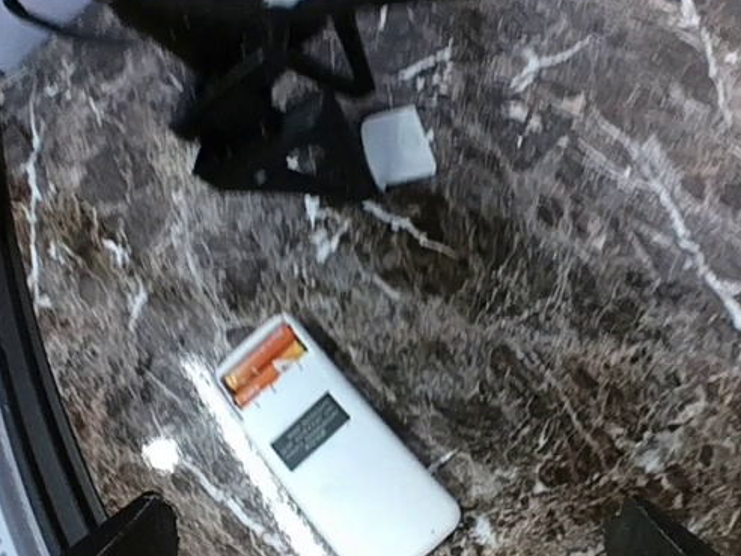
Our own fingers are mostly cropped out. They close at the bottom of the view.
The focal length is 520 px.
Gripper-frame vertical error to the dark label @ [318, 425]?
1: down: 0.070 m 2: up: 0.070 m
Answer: 1
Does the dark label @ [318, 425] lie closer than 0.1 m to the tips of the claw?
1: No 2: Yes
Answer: 1
